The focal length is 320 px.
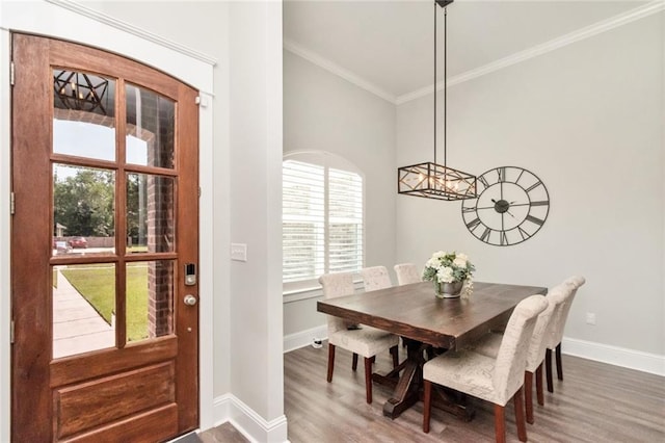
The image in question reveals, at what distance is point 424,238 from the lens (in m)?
5.00

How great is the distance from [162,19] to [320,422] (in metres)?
2.98

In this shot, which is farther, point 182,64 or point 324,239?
point 324,239

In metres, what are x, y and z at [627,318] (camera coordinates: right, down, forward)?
(3.08, 1.01, 3.36)

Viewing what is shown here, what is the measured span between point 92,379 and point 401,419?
204 cm

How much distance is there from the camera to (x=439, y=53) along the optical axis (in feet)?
13.1

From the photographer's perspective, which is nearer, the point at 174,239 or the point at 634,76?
the point at 174,239

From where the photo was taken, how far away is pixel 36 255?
1654 millimetres

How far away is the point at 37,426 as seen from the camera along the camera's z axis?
1642 mm

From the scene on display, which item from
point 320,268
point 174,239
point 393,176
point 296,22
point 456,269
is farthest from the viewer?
point 393,176

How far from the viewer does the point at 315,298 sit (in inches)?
163

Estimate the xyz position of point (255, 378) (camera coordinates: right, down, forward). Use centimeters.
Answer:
(-51, 104, 214)

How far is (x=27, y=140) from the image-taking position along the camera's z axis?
1.63 meters

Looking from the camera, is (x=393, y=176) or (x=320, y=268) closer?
(x=320, y=268)

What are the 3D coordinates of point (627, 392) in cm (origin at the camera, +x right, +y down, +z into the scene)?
(255, 148, 279)

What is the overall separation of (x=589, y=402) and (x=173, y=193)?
3.58 metres

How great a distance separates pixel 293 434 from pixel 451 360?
121 centimetres

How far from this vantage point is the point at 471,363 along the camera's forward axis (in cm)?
220

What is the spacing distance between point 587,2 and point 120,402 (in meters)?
5.12

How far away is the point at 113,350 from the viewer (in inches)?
73.9

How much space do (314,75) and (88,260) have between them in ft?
11.0

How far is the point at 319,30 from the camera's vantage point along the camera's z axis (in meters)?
3.57

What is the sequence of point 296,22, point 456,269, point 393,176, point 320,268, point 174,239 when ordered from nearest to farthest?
point 174,239, point 456,269, point 296,22, point 320,268, point 393,176
